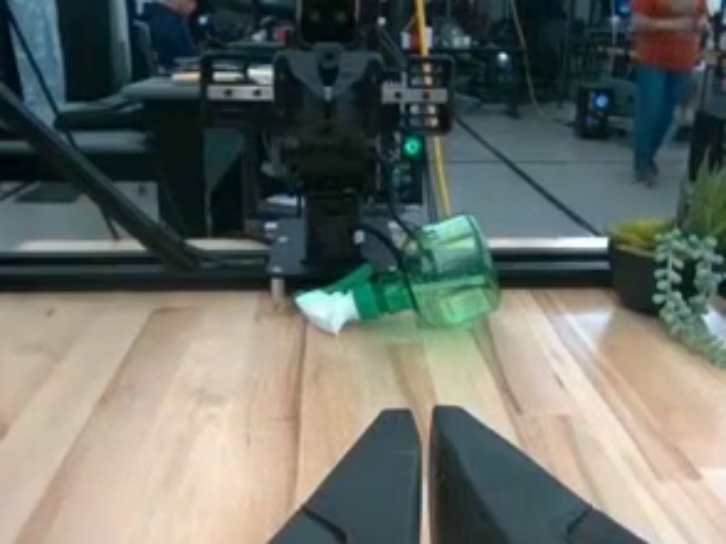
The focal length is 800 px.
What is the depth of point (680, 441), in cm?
49.1
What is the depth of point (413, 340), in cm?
64.7
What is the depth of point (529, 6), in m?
5.54
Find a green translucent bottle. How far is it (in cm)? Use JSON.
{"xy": [440, 285], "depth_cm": 67.5}
